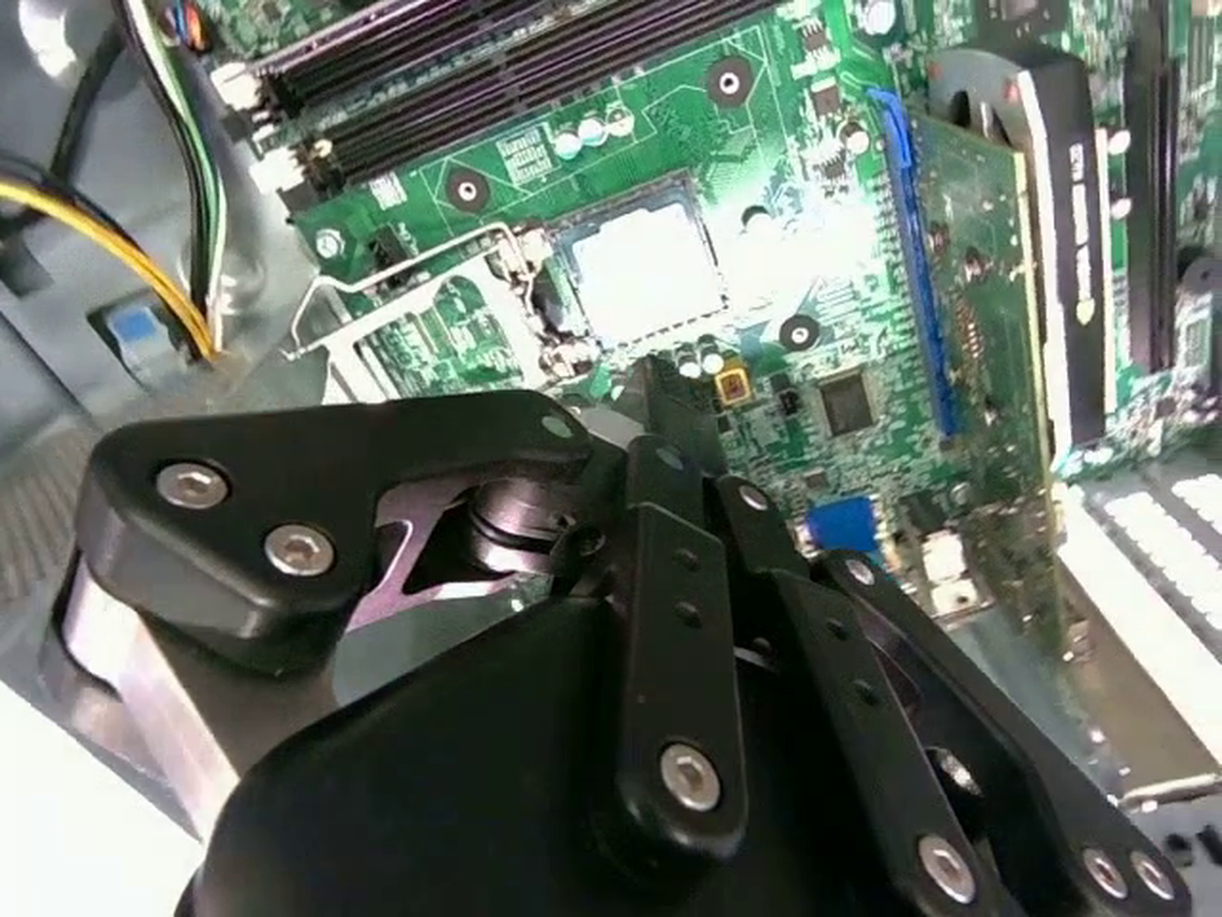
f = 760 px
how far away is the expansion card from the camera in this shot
17.7 centimetres

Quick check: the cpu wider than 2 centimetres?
Yes

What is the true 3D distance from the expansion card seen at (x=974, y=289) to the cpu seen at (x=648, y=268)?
8.5 centimetres

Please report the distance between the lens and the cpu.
21.5 centimetres

